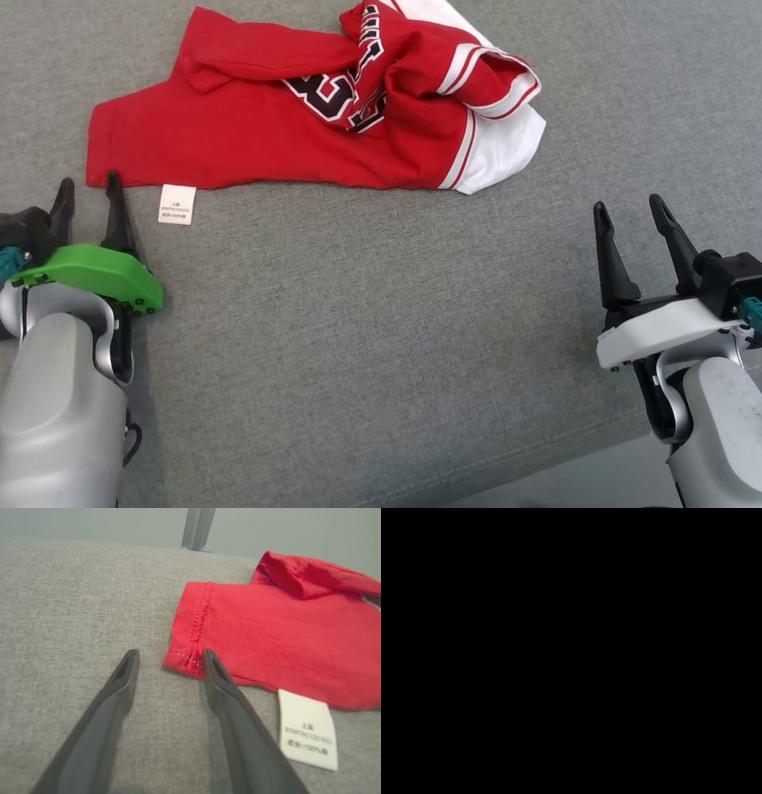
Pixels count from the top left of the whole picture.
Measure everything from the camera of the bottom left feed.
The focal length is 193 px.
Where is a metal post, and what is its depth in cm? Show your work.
Pixel: (197, 528)
Edges: (185, 526), (210, 530)
Span in the image = √((210 - 185)² + (530 - 526)²) = 25 px
Physical span ≈ 6.9 cm
Distance = focal length · physical span / span in the image = 193 · 6.9 / 25 = 53.3 cm
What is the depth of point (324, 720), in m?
0.095
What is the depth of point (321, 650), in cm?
10.6
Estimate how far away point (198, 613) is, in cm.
11.5
